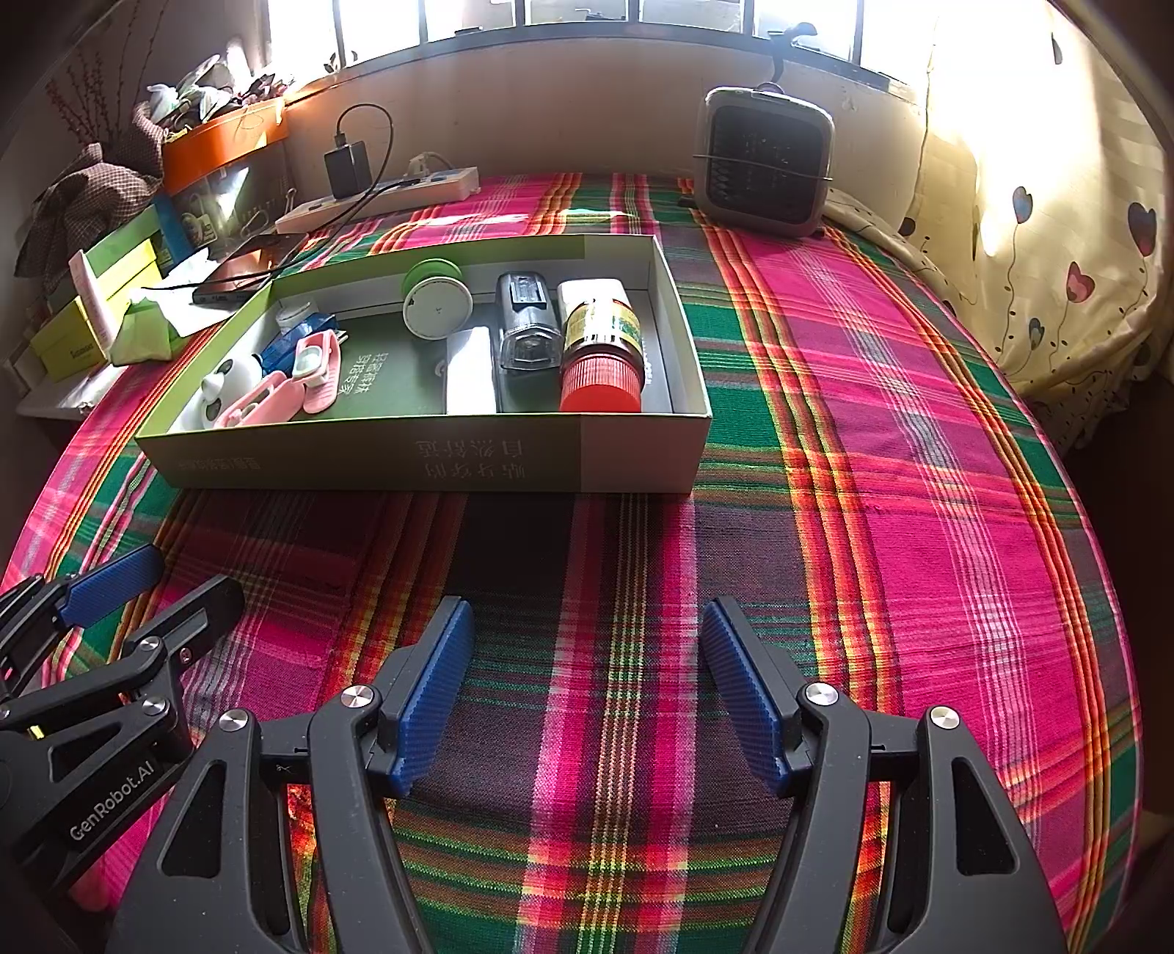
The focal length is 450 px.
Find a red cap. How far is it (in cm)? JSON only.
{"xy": [596, 382], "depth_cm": 14.0}
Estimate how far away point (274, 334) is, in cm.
22.8
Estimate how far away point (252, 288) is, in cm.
27.1
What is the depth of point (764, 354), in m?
0.202
